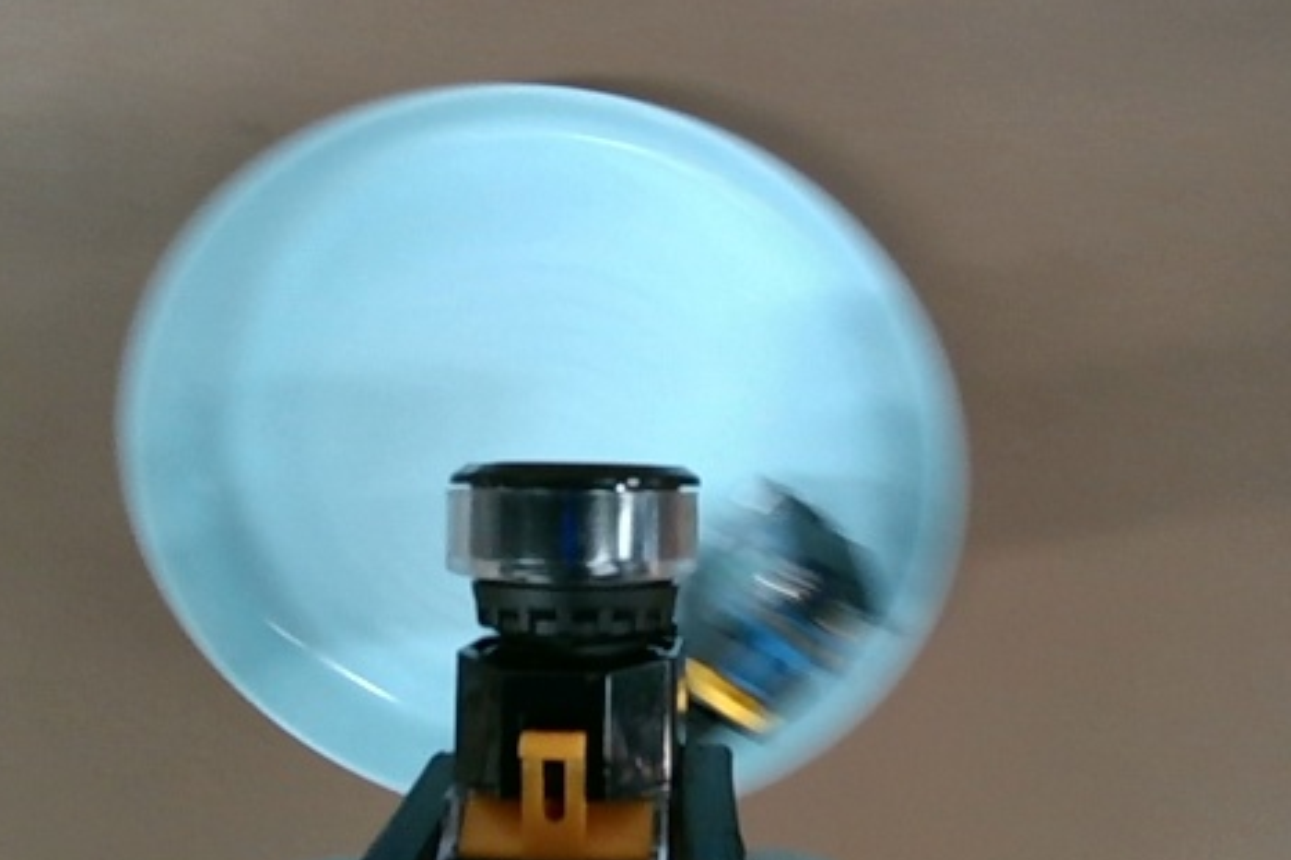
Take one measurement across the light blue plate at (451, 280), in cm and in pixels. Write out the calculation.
Real size ≈ 18.6 cm
Edge pixels: (120, 438), (960, 438)
Size in pixels = 960 − 120 = 840 px
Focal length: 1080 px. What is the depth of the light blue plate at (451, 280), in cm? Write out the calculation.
Distance = focal length × real size ÷ size in pixels = 1080 × 18.6 ÷ 840 = 23.9 cm
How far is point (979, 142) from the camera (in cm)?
22.4
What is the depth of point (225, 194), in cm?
23.4
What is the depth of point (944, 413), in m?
0.23
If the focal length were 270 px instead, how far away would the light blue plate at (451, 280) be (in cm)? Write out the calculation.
Distance = focal length × real size ÷ size in pixels = 270 × 18.6 ÷ 840 = 6.0 cm
